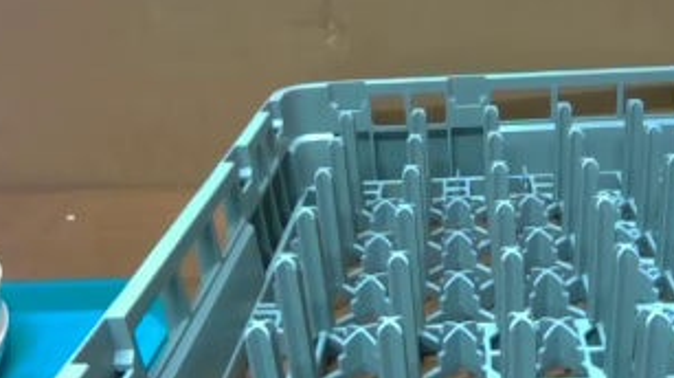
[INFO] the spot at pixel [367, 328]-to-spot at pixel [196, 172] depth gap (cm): 28
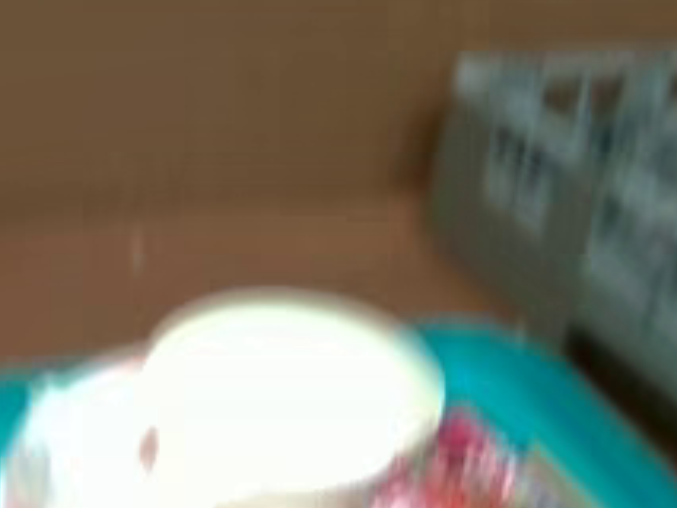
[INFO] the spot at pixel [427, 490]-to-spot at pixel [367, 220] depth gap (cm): 30
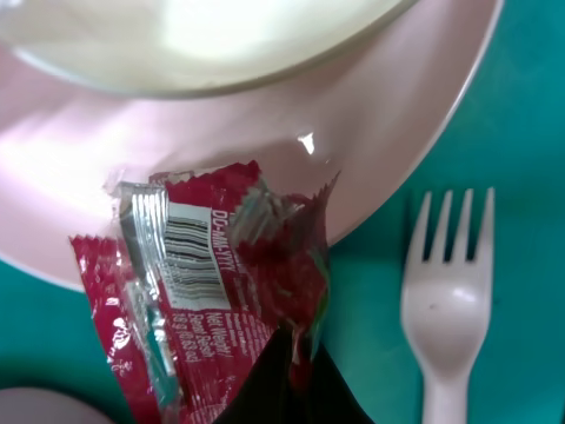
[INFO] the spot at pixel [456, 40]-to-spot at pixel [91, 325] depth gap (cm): 6
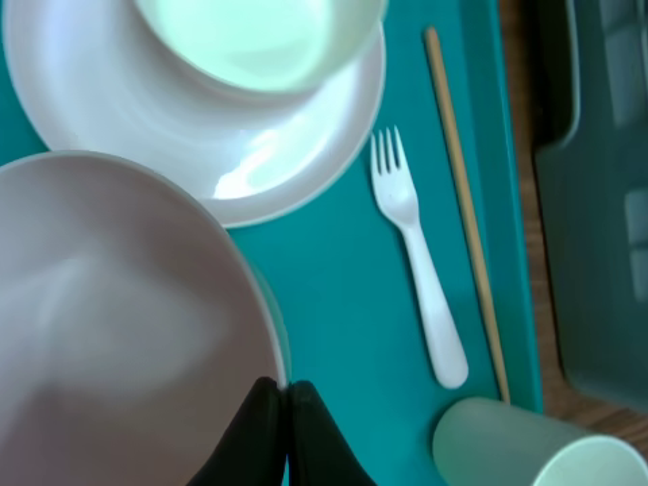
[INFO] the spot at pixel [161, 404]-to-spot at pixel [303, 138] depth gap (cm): 8
